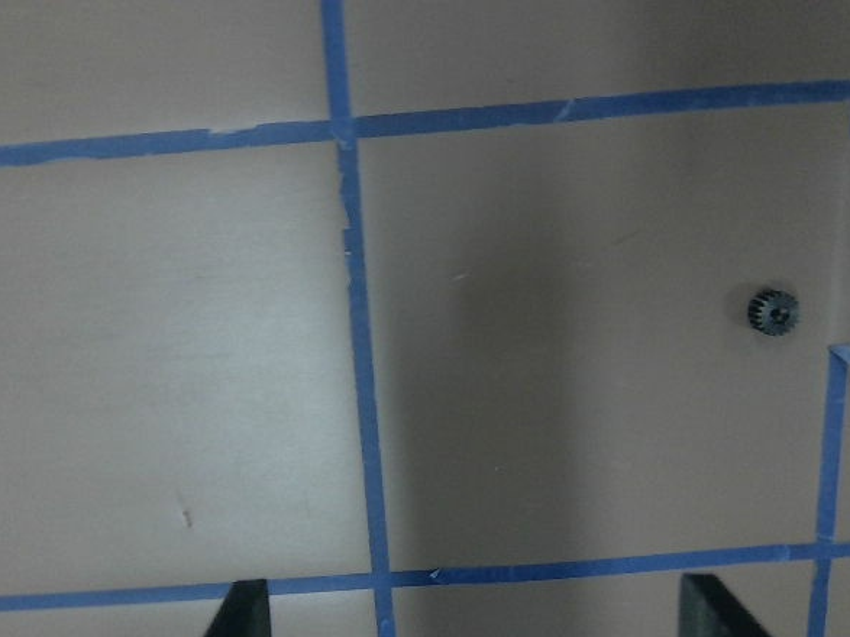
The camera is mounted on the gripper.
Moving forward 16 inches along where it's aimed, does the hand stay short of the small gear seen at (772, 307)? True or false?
false

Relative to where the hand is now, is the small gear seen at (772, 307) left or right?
right

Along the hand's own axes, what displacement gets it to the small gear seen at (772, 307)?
right by 6.4 inches, up by 2.3 inches, forward by 7.2 inches

